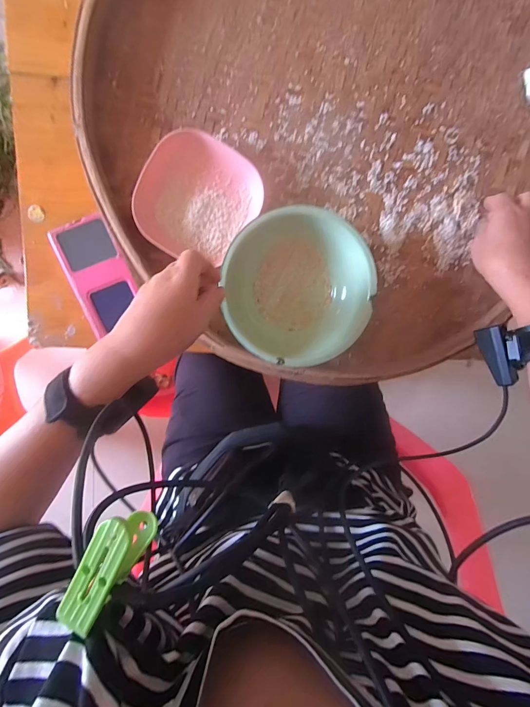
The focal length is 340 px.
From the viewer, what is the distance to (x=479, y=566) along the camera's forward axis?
531 millimetres

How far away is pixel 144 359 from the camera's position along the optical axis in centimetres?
28.7

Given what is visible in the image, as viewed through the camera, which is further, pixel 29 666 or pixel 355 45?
pixel 355 45

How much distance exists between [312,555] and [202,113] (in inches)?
20.19

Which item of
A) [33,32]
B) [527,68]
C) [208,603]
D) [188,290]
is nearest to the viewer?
[208,603]

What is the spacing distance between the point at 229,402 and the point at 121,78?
464 mm

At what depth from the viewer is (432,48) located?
43.9 cm

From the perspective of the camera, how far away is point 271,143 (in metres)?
0.438

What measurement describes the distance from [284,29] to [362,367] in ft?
1.456

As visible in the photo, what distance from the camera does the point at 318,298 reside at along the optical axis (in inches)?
18.51

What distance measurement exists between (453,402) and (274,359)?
107.7cm

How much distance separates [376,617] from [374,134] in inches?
20.42

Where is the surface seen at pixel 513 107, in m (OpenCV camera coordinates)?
(0.336, -0.333, 0.457)

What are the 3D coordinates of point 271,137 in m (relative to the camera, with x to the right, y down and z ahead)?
(0.008, -0.280, 0.437)

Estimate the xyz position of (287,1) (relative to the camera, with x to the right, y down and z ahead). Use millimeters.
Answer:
(27, -433, 416)

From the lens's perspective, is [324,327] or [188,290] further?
[324,327]

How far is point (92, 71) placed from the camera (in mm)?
403

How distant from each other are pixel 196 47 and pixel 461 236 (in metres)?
0.422

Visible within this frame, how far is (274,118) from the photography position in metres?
0.434

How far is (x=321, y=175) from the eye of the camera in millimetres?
449

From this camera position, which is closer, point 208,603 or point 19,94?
point 208,603

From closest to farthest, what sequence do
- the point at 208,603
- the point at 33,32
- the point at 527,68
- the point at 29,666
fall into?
1. the point at 29,666
2. the point at 208,603
3. the point at 33,32
4. the point at 527,68

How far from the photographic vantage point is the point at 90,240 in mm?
436
